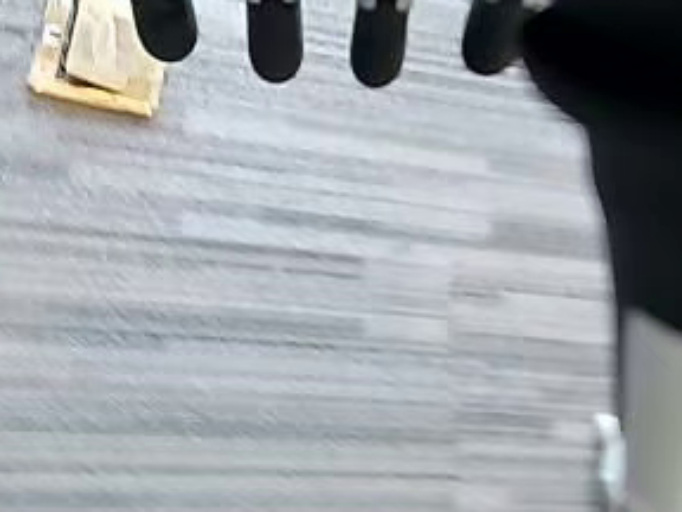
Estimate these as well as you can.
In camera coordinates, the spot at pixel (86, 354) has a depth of twenty-four inches.
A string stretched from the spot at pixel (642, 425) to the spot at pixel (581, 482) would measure twenty-eight inches.
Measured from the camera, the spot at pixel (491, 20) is six inches away.
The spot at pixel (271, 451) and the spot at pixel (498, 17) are twenty-one inches apart.
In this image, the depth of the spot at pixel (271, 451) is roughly twenty-five inches.
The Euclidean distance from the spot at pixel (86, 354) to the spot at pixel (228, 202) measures seven inches.
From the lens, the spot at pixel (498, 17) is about six inches away.
